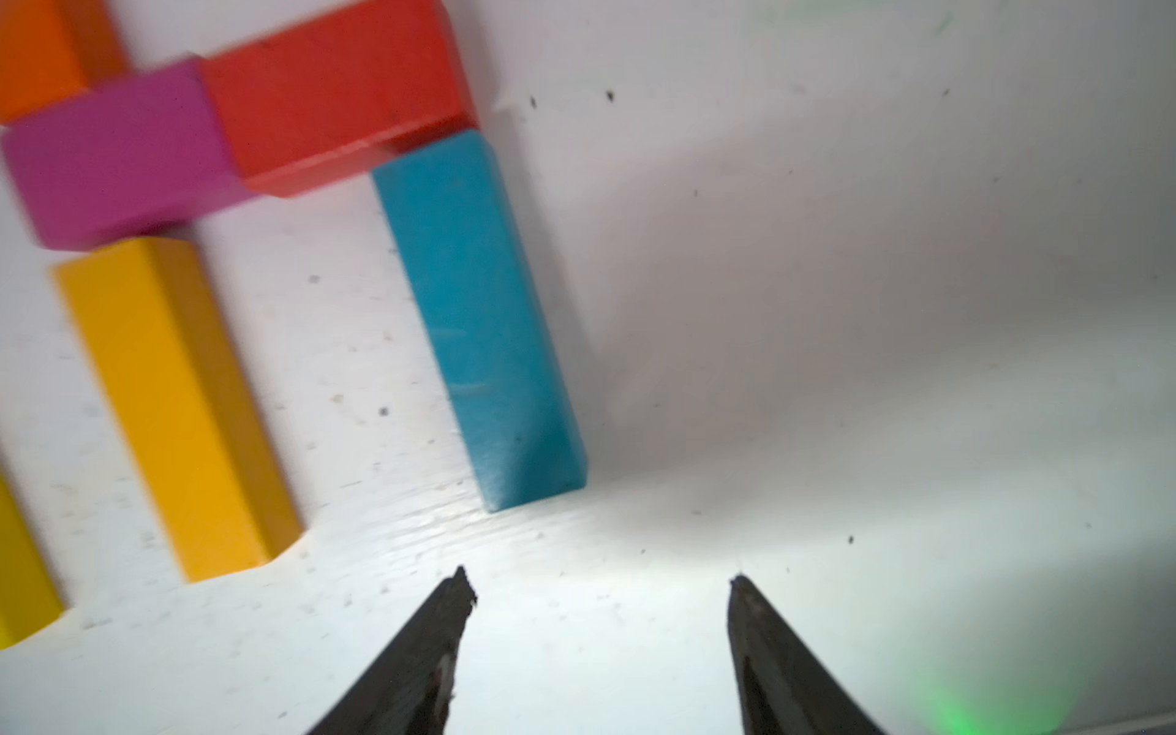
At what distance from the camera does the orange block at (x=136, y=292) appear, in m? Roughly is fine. 0.11m
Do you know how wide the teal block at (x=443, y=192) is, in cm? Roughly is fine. 3cm
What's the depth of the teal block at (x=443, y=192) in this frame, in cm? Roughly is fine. 10cm
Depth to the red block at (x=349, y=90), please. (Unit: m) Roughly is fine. 0.10m
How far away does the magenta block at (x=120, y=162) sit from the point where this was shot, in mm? 100mm
